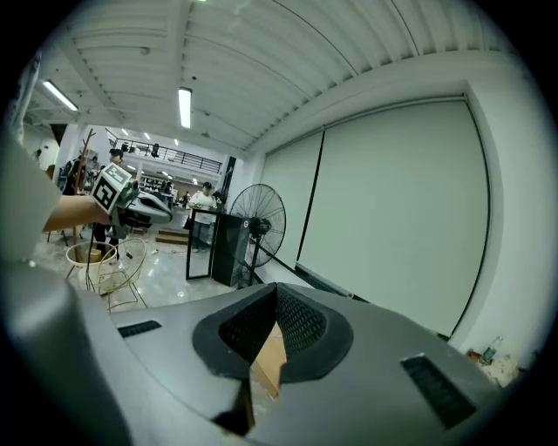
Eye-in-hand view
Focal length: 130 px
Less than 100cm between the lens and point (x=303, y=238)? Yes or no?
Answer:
no
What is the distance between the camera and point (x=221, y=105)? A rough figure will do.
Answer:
175cm
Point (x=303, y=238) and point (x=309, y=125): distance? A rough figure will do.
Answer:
163cm
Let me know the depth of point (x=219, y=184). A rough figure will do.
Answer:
690cm
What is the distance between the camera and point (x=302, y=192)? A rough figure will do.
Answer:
179cm
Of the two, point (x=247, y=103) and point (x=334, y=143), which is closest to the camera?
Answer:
point (x=334, y=143)
